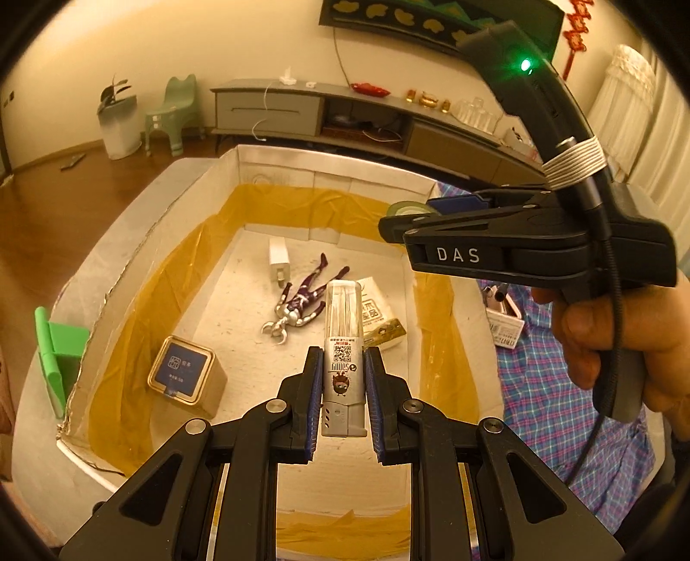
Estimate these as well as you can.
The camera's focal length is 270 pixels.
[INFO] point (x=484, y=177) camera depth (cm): 132.1
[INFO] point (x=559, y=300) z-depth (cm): 9.3
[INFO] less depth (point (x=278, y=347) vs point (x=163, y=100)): point (x=278, y=347)
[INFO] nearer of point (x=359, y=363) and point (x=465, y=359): point (x=359, y=363)
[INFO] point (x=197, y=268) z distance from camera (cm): 22.5
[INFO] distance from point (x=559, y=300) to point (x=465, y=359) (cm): 8.0
